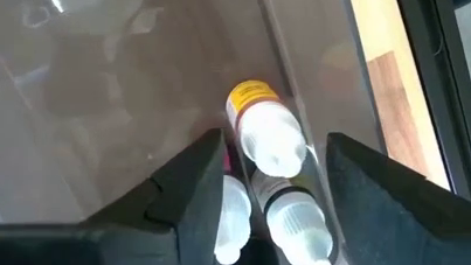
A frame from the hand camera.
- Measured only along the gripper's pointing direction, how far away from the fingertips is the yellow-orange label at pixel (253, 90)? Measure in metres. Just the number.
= 0.02
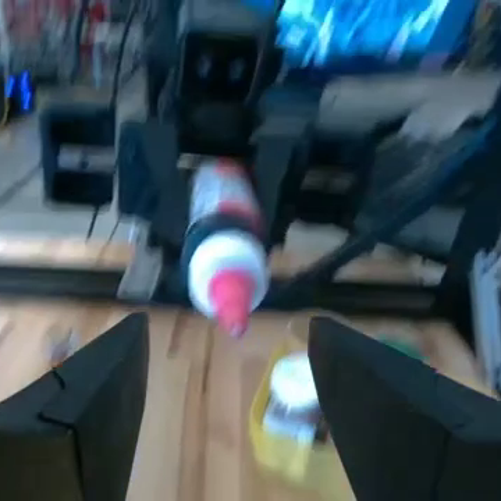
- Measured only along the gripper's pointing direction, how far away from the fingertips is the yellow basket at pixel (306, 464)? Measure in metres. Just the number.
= 0.19
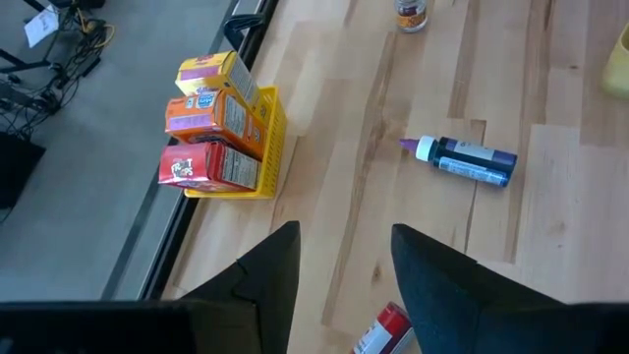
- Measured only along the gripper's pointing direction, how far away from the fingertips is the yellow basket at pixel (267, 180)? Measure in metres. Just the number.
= 0.27
